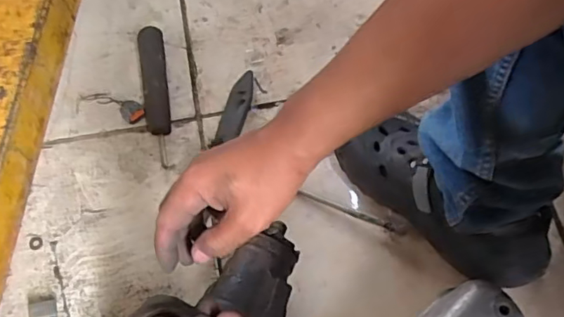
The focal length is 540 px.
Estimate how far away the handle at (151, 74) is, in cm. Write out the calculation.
Edges: (148, 26), (160, 135)
Actual span ~ 15.7 cm
Span in pixels = sqrt((160 - 148)**2 + (135 - 26)**2) = 110 px
Distance from the camera = focal length * actual span / span in pixels = 540 * 15.7 / 110 = 77.1 cm
